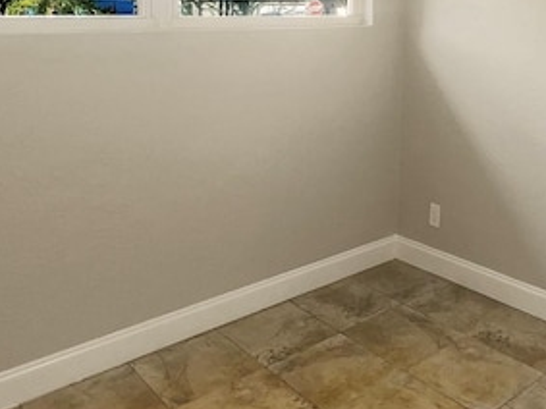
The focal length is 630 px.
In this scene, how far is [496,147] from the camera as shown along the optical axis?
3076 mm

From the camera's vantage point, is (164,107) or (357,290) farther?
(357,290)

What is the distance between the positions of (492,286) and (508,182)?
0.58 meters

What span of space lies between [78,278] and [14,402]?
0.50 m

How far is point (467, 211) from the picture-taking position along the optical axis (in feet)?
10.9

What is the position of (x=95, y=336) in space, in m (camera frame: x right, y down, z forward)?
(-0.72, 0.54, 2.82)

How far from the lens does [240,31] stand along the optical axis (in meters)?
2.91

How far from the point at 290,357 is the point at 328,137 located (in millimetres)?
1152

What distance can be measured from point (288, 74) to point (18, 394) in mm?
1767

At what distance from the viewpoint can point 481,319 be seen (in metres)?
3.07

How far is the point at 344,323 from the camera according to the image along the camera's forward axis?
3.11 m

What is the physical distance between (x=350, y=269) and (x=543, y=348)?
1.18 meters

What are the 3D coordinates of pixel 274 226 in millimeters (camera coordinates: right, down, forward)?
(24, 105, 3263)

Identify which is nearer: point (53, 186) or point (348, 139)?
point (53, 186)

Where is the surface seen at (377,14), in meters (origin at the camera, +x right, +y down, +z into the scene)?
(0.57, -1.05, 3.34)

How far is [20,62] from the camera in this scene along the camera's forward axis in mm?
2423

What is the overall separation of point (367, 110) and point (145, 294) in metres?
1.50

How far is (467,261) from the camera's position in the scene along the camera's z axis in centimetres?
339

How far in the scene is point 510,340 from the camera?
2.86 m

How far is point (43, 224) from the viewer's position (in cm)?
260

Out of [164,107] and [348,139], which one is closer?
[164,107]
